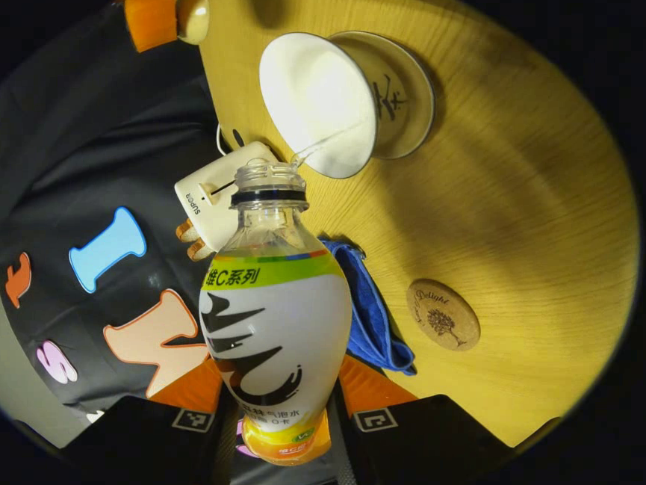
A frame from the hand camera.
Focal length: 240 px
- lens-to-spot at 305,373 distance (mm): 75
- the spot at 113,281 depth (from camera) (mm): 475
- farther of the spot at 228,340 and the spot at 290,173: spot at 290,173
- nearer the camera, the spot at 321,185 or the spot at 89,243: spot at 321,185
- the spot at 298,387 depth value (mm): 75
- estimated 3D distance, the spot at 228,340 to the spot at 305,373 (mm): 32
